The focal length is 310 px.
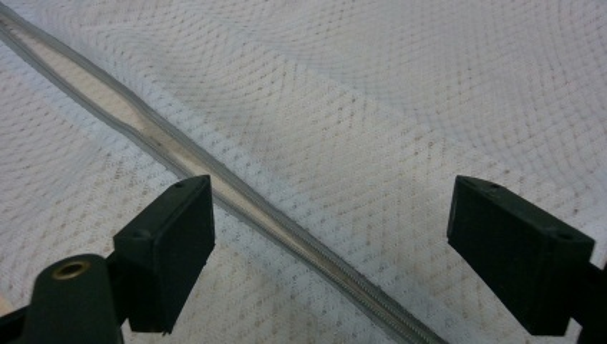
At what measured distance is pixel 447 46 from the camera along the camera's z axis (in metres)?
0.181

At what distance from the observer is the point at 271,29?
19.1 centimetres

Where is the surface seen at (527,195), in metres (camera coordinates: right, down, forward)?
(0.098, 0.010, 0.134)

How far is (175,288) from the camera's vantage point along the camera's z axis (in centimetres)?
7.1

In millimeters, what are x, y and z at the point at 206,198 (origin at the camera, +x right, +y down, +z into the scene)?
(-28, 8, 89)

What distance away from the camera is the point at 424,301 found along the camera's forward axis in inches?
4.54

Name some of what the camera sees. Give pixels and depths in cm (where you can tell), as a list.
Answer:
- zipper (236, 197): 13.8 cm
- mesh (372, 92)

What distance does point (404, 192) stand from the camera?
5.41 inches

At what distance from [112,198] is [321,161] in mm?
94

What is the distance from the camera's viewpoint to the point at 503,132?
5.96 inches

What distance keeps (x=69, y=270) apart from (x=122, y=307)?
0.043ft

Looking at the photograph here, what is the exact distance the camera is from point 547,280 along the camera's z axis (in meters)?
0.065

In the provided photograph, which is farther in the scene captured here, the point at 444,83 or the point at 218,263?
the point at 444,83

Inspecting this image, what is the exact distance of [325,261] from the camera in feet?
0.407

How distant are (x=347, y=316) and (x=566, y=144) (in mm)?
132

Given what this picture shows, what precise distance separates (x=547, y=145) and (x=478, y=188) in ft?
0.307

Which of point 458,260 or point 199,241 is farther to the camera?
point 458,260

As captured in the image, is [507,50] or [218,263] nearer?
[218,263]
